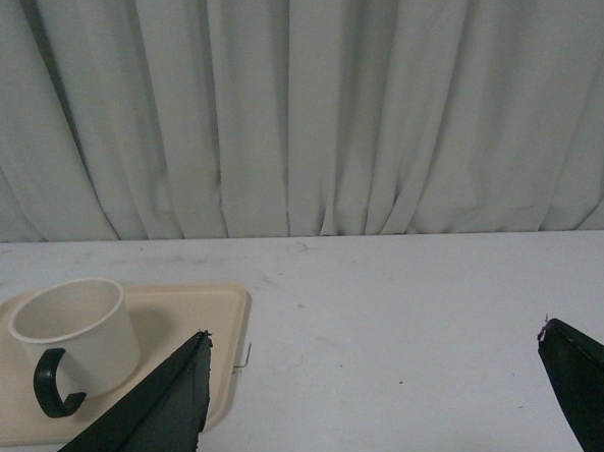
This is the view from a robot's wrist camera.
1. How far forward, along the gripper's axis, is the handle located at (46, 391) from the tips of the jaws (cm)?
13.9 centimeters.
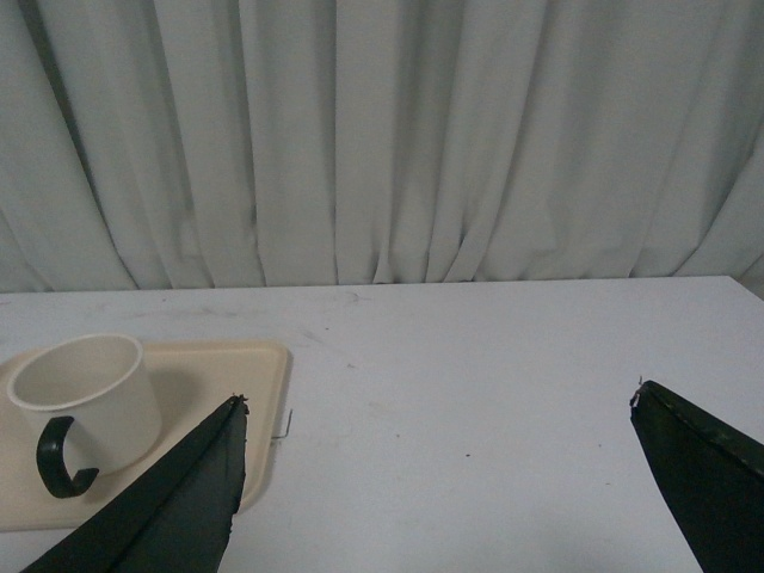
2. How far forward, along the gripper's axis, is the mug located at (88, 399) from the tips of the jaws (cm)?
18.3 centimeters.
